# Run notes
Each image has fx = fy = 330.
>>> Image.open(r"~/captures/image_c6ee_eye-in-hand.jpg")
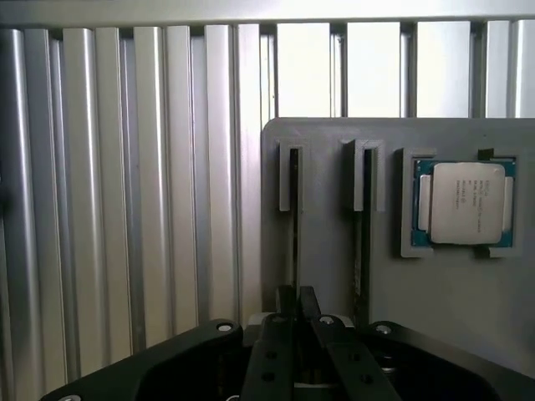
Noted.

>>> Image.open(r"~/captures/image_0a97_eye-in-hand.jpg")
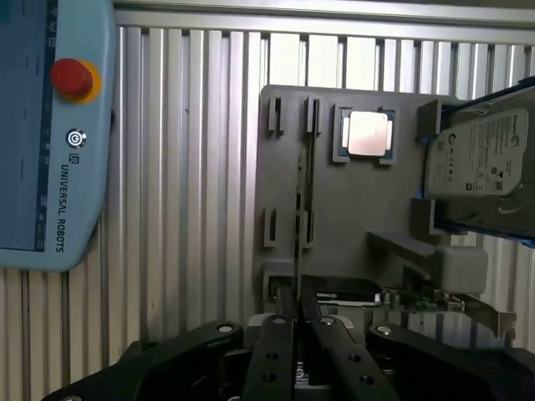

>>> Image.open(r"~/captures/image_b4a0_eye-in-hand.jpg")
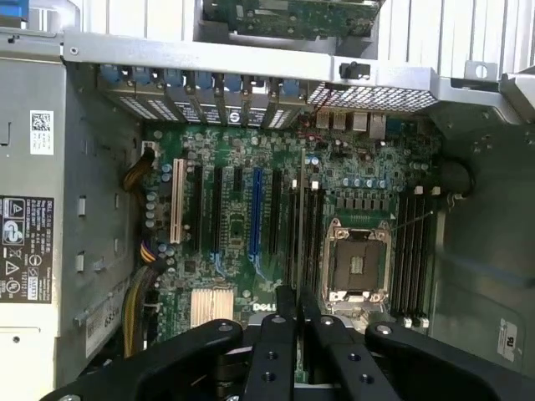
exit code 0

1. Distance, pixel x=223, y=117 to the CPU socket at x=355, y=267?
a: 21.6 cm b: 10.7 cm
a
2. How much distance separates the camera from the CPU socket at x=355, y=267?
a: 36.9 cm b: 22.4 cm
a
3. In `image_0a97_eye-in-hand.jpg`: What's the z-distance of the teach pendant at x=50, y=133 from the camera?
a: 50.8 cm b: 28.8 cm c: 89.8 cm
b
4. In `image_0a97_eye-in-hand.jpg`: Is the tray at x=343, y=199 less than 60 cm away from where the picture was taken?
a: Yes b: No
a
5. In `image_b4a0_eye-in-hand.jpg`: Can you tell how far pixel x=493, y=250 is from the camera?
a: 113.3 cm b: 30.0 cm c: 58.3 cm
b
